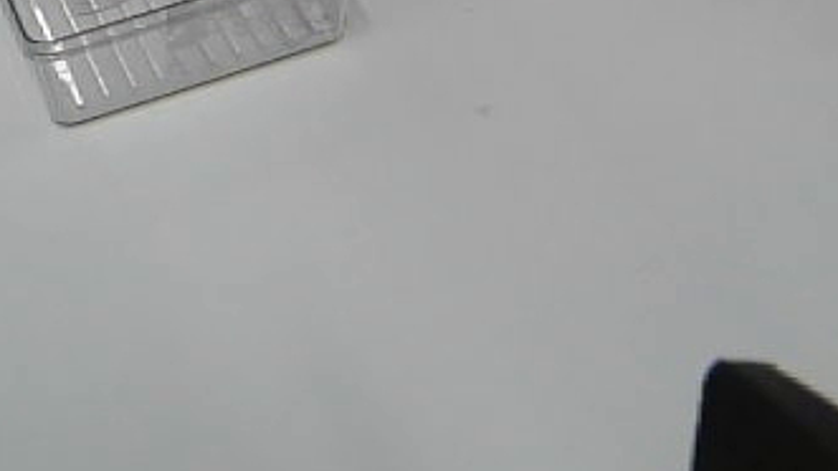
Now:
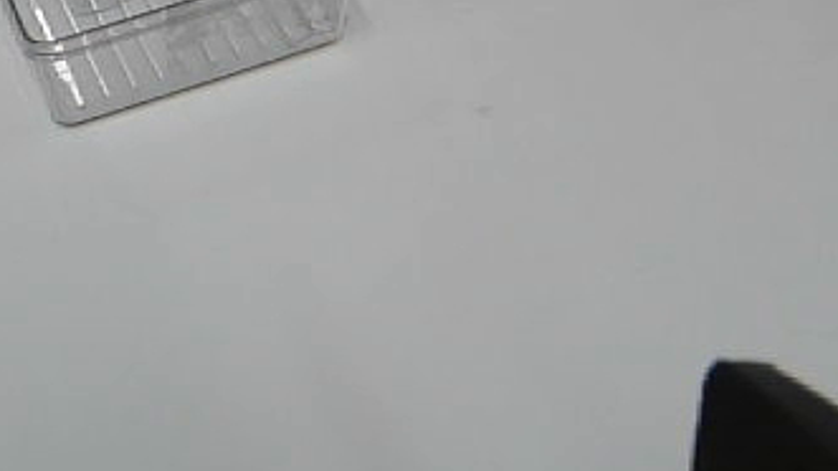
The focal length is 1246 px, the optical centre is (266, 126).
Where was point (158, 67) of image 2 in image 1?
[157, 67]
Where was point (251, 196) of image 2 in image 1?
[251, 196]
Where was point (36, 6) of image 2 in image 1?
[35, 6]
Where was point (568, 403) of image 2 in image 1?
[569, 404]
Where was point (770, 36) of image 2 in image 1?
[771, 36]
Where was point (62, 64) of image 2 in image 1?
[61, 64]
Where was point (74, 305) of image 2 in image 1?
[74, 305]
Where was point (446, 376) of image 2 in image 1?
[447, 376]
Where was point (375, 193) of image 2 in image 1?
[376, 194]
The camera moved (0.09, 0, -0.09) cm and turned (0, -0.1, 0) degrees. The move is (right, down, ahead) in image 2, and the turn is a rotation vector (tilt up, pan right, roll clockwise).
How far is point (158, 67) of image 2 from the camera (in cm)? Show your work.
Match in image 1: (157, 67)
Lens distortion: small
With the camera's turn undone = (157, 67) rotated by (0, 0.1, 0) degrees = (159, 67)
Parallax in x = 159 − 158 = 1 px, too small to triangulate
Depth ≈ 46.8 cm
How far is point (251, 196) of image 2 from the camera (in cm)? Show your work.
Match in image 1: (251, 196)
Lens distortion: small
With the camera's turn undone = (251, 196) rotated by (0, 0.1, 0) degrees = (253, 196)
Parallax in x = 253 − 251 = 2 px, too small to triangulate
Depth ≈ 45.0 cm
